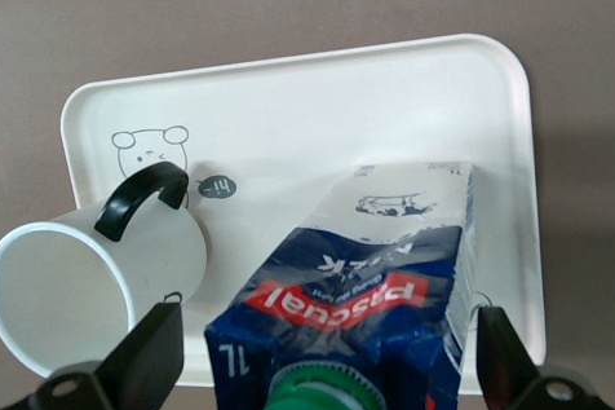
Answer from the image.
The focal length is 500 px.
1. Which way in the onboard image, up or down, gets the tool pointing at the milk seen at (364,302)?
up
